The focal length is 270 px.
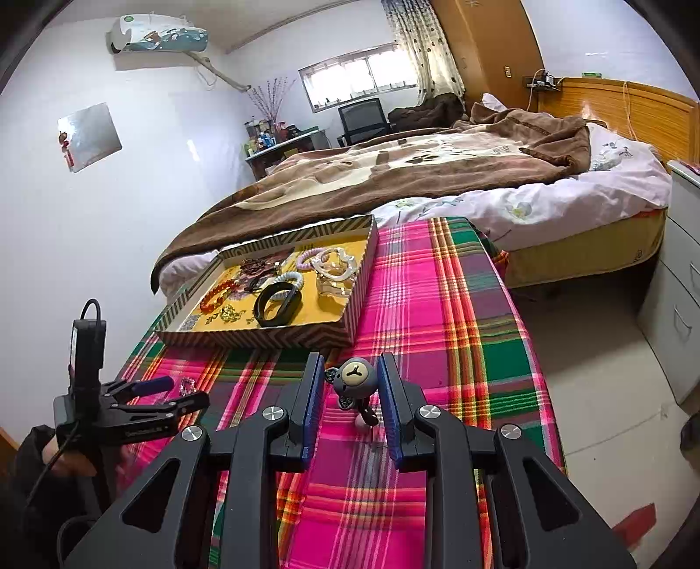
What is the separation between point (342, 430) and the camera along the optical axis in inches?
7.17

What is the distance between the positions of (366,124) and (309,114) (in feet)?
2.040

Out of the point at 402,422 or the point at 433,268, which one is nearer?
the point at 402,422

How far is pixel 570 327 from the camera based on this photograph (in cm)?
64.7

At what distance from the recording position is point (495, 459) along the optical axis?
0.197 ft

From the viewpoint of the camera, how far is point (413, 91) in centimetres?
202.4

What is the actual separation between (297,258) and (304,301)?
0.410 feet

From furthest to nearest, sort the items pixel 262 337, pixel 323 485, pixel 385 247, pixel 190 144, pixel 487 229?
pixel 190 144
pixel 487 229
pixel 385 247
pixel 262 337
pixel 323 485

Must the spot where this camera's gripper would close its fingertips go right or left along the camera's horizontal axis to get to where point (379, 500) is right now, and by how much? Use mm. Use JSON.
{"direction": "right", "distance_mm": 19}

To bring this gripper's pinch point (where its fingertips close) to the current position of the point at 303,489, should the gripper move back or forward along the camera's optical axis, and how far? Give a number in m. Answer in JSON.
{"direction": "forward", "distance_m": 0.021}

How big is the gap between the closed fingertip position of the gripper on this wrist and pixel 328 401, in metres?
0.095

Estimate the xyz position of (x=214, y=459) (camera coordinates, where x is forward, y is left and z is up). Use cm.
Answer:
(6.2, 4.0, -5.0)

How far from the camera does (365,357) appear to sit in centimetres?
23.3

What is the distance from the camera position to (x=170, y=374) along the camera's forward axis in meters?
0.296

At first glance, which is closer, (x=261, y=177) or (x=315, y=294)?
(x=315, y=294)

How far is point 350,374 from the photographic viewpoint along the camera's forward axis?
0.363 feet

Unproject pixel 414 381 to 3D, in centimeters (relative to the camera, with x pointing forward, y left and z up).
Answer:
(19.9, -5.2, -6.8)

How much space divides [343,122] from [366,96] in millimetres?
390

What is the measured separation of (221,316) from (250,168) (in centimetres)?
250.9

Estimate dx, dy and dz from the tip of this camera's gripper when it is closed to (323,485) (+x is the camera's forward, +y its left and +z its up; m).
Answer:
(0.021, 0.018, -0.094)

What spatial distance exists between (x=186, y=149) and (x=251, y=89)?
4.213 ft

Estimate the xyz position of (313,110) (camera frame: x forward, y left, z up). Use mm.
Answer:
(2302, 358, 1900)

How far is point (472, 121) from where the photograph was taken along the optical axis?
1.481 metres

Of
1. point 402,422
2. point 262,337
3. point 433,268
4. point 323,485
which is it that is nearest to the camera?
point 402,422

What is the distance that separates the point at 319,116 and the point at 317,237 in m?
2.575

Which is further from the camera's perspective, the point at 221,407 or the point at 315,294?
the point at 315,294

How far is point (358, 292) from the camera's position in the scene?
0.275 meters
